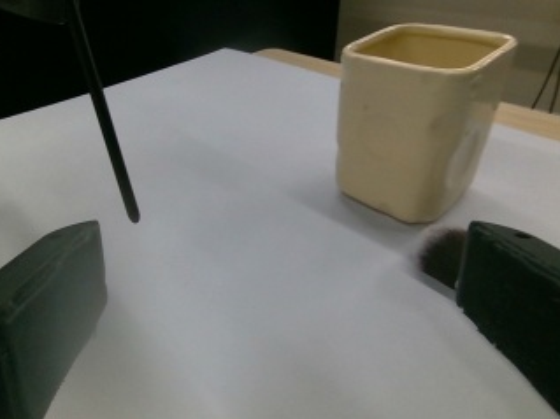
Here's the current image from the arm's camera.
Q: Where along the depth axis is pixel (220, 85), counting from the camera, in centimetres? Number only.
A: 50.9
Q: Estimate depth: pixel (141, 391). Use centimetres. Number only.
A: 18.4
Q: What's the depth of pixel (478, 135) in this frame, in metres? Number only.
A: 0.248
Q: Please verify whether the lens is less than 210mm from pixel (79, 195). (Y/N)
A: N
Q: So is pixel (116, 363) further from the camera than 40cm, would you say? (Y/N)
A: N
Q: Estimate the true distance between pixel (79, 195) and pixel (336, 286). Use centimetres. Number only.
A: 23.4
